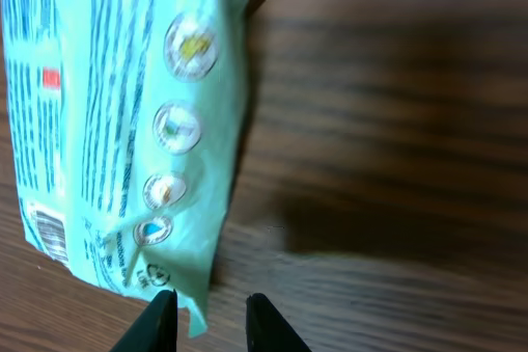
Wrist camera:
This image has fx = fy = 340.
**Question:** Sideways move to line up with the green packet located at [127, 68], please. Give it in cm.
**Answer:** left 2

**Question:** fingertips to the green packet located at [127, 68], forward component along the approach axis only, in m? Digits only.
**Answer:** 0.02

